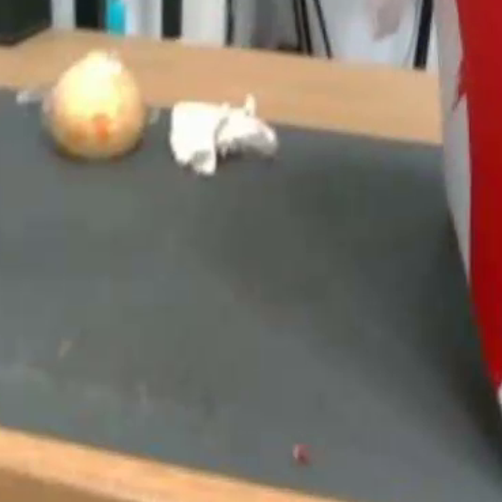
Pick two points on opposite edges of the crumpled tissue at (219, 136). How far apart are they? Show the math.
True size ≈ 8.6 cm
Opposite edges: (169, 139), (274, 133)
Size in the image = √((274 - 169)² + (139 - 133)²) = 105 px
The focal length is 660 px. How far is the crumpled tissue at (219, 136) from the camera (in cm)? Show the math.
Distance = focal length × true size / size in the image = 660 × 8.6 / 105 = 54.1 cm
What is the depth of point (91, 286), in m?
0.387
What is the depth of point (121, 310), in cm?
36.9
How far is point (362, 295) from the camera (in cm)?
39.5
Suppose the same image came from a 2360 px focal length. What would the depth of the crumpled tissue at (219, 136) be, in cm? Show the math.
Distance = focal length × true size / size in the image = 2360 × 8.6 / 105 = 193.3 cm
